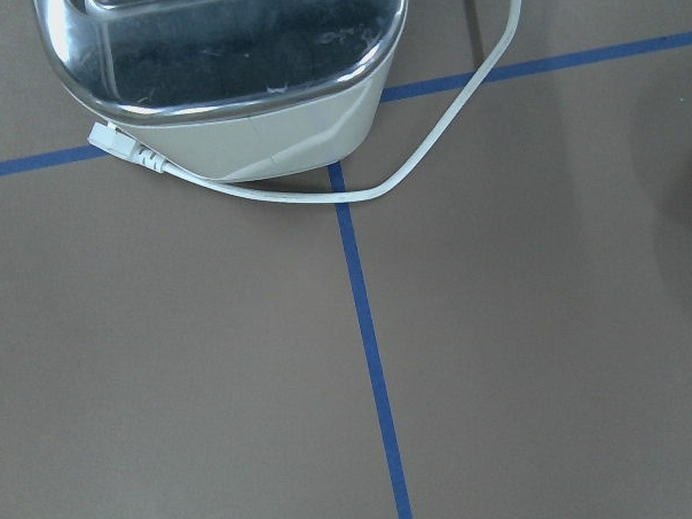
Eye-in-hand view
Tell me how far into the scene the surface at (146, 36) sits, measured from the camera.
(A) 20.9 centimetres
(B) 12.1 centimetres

(A)

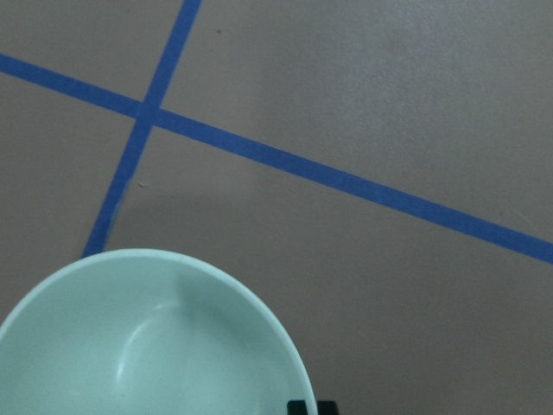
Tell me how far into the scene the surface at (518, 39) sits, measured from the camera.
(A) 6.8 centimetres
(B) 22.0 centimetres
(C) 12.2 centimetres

(B)

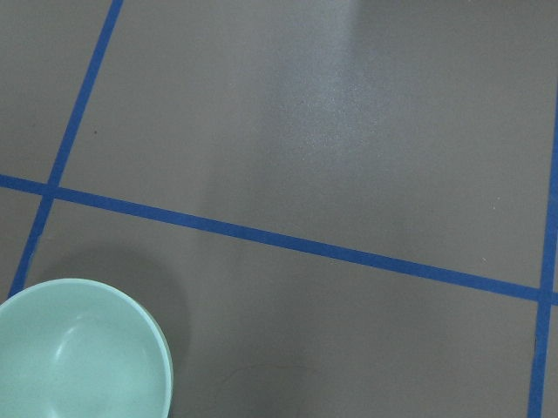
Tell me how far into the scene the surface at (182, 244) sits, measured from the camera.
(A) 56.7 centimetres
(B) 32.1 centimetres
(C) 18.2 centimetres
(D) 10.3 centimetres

(B)

